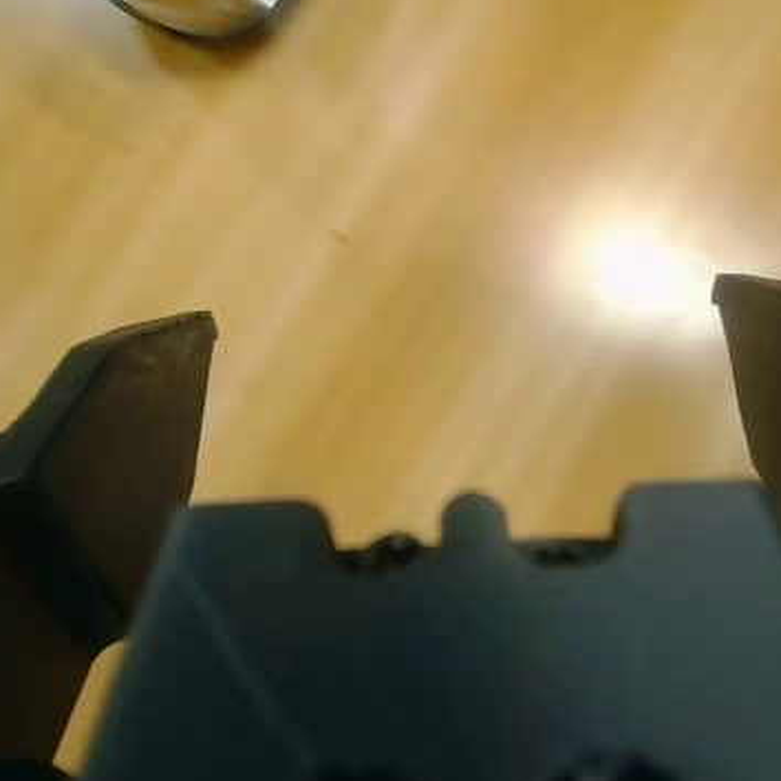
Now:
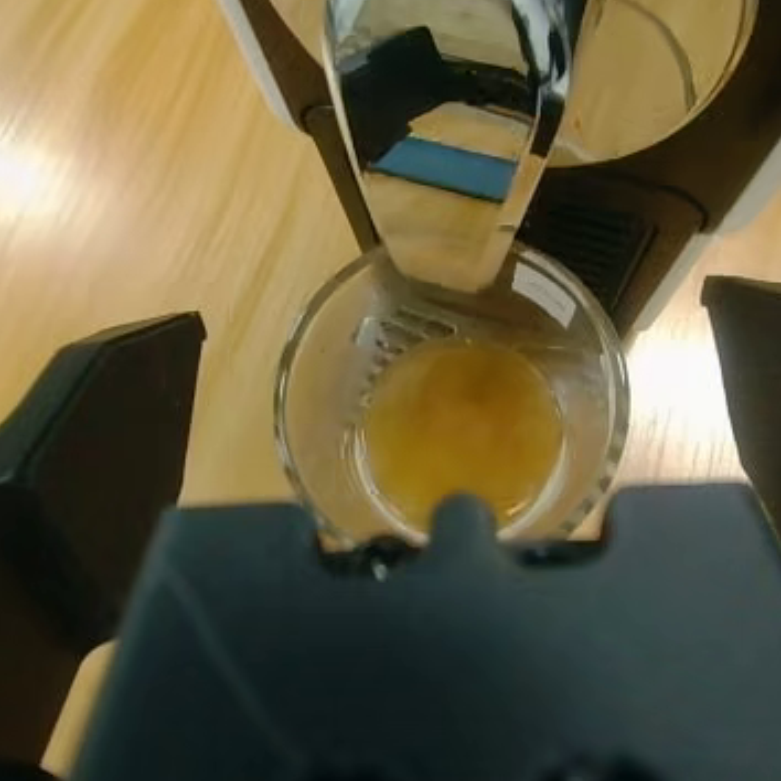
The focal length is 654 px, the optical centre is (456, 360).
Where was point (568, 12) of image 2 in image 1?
out of view
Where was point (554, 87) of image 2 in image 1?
out of view
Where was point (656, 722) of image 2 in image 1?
on the gripper
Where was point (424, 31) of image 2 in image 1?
out of view
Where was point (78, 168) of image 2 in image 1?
out of view
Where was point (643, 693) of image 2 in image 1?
on the gripper
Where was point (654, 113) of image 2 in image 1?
out of view
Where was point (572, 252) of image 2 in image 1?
out of view
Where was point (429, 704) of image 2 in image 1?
on the gripper
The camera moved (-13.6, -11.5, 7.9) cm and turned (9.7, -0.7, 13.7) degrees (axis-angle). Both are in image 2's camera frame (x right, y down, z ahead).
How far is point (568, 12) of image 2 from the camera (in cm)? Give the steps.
In image 1: out of view, so can't triangulate
Depth ≈ 7.4 cm
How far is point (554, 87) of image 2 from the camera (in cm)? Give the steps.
In image 1: out of view, so can't triangulate
Depth ≈ 7.8 cm
